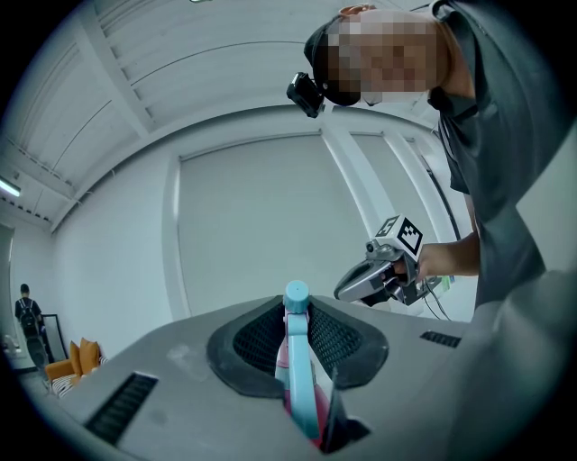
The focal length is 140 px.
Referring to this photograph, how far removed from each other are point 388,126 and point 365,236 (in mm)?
1686

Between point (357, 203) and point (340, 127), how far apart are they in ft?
2.81

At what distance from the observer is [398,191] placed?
1.23 meters

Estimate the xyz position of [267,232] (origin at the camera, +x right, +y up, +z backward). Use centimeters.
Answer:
(-16.3, -1.3, -99.4)

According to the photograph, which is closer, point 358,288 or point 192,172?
point 358,288

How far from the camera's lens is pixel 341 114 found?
1.22 meters

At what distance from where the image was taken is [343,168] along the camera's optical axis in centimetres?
117.8

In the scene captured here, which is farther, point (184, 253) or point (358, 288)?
point (184, 253)

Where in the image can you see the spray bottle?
[296,370]

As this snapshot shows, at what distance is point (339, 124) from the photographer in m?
1.20

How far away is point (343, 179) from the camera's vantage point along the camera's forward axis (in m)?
1.19

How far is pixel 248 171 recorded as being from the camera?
1.12 metres

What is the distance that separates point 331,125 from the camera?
1.18m

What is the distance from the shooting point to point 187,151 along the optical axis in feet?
3.48

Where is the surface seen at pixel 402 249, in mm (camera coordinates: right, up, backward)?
(170, -28, -170)

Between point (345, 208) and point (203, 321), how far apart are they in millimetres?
1197

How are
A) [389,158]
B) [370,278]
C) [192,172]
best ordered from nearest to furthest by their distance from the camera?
[370,278], [192,172], [389,158]

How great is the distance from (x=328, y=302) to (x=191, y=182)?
1423 millimetres
